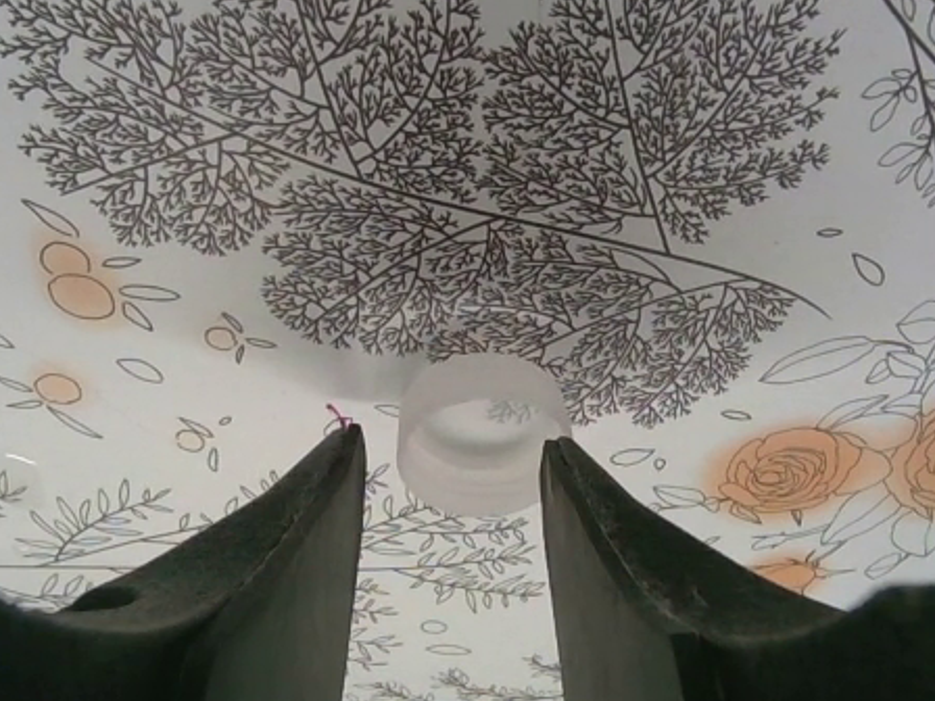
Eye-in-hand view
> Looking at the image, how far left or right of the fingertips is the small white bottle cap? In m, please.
right: 0.003
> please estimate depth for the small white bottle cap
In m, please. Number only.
0.154
